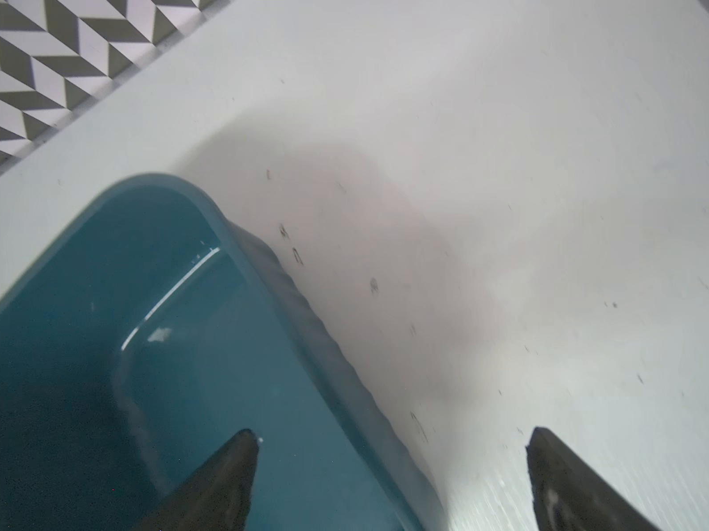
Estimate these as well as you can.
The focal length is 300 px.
the spot at pixel (x=547, y=472) distance from lens: 7.6 cm
the spot at pixel (x=617, y=228) or the spot at pixel (x=46, y=44) farther away: The spot at pixel (x=46, y=44)
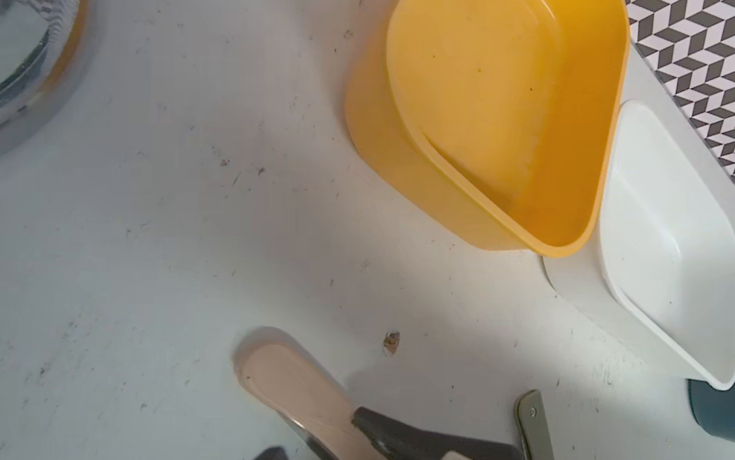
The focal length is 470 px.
the spot at pixel (x=122, y=404) distance from lens: 22.0 cm
the spot at pixel (x=21, y=203) or the spot at pixel (x=343, y=310) farther away: The spot at pixel (x=343, y=310)
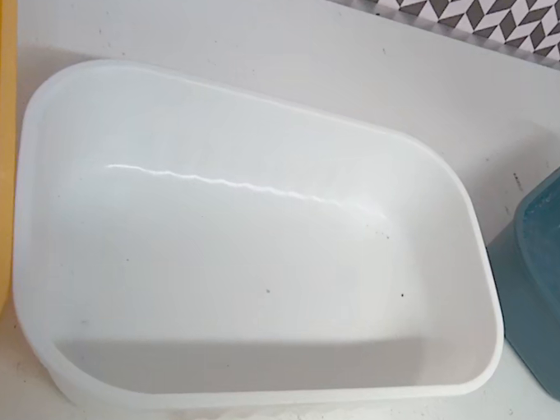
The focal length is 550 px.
the spot at pixel (x=82, y=362) distance from lens: 28.6 cm
the spot at pixel (x=272, y=78) or the spot at pixel (x=149, y=248) farther away: The spot at pixel (x=272, y=78)
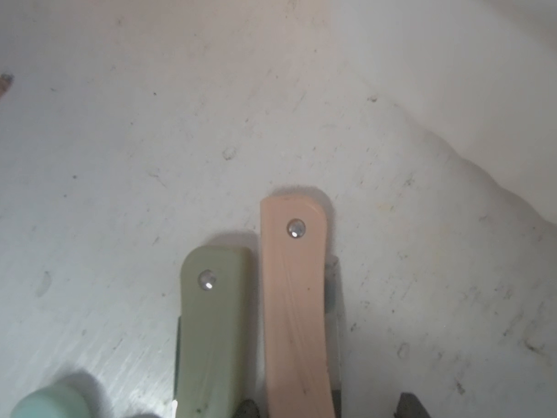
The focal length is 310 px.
the spot at pixel (x=231, y=225) distance from lens: 11.0 cm
the spot at pixel (x=234, y=238) or the spot at pixel (x=51, y=69) farther away: The spot at pixel (x=51, y=69)
